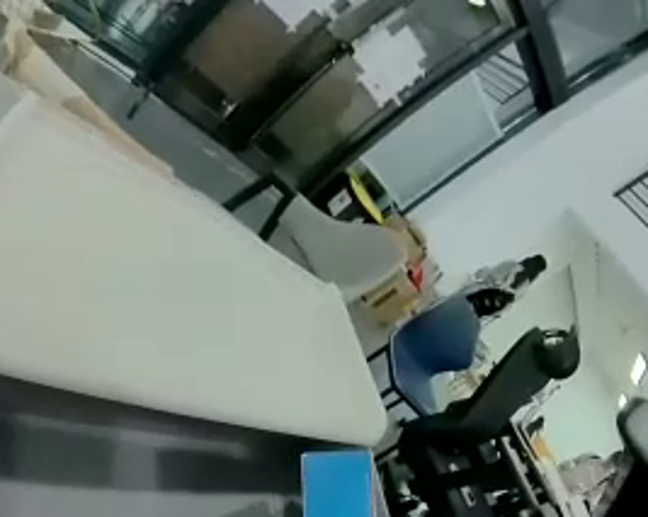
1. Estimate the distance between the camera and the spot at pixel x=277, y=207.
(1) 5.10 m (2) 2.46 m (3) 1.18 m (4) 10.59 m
3
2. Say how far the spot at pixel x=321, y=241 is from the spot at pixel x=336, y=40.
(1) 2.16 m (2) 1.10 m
1
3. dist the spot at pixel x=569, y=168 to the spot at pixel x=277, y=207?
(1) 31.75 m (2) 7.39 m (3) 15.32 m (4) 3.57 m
4
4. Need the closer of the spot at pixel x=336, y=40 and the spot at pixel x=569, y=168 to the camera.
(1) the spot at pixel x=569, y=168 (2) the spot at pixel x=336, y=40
2
